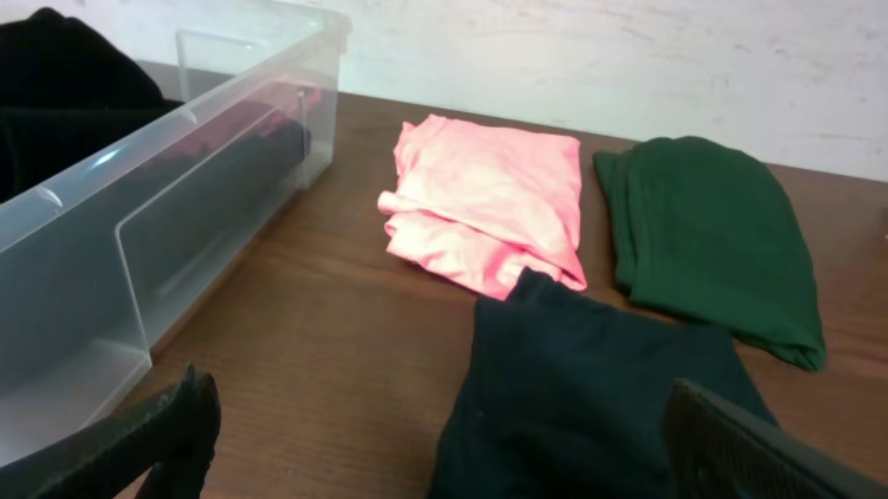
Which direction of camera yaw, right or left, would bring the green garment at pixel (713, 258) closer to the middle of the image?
right
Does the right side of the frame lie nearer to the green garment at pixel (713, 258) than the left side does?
yes
